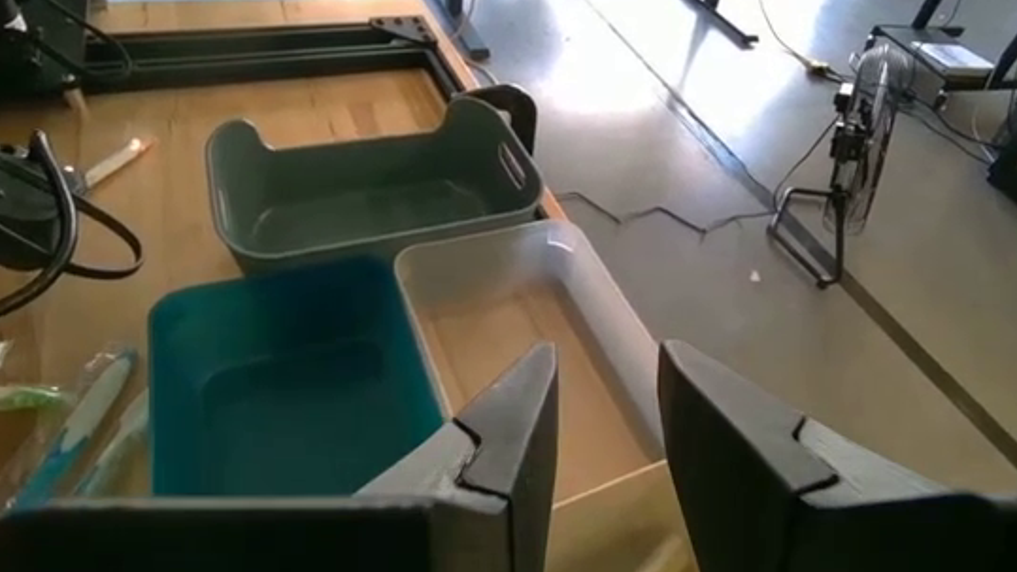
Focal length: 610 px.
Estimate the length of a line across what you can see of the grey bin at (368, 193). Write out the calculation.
Real size ≈ 21.0 cm
Edges: (209, 202), (531, 160)
Apparent size = √((531 − 209)² + (202 − 160)²) = 325 px
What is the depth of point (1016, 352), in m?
1.780
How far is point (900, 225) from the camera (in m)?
2.140
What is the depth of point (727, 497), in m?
0.075
